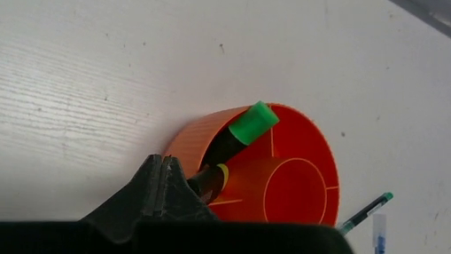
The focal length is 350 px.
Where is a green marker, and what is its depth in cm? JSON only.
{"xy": [260, 118], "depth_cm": 26.5}
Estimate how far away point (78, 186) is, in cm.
30.9
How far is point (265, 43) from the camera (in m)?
0.406
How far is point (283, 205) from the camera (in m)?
0.300
